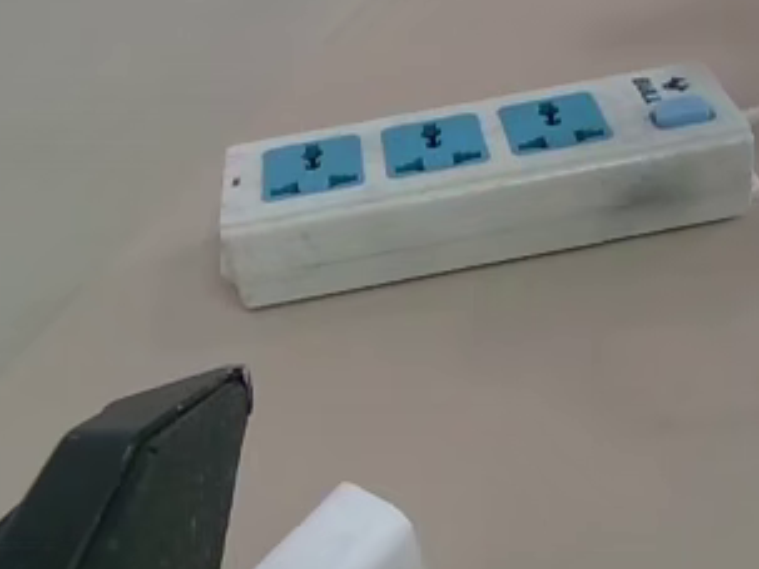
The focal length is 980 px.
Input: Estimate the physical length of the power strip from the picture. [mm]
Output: 174 mm.
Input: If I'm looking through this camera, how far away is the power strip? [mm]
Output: 317 mm.
